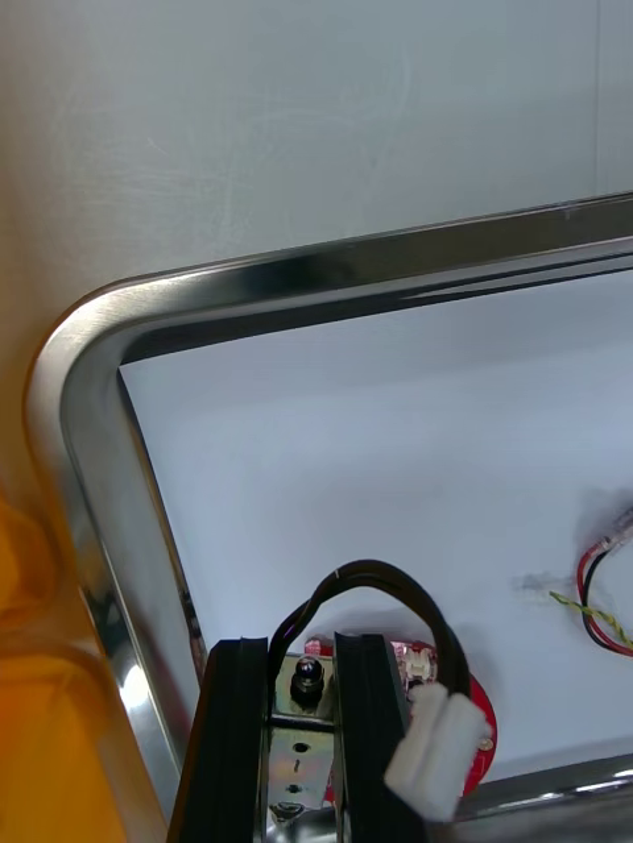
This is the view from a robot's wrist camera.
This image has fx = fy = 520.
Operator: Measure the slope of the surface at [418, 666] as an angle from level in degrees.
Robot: 17°
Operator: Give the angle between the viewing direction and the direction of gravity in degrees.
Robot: 18°
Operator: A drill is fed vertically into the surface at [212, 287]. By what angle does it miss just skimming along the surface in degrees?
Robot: 90°
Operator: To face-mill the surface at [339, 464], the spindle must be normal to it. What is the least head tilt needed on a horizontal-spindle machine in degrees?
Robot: 89°
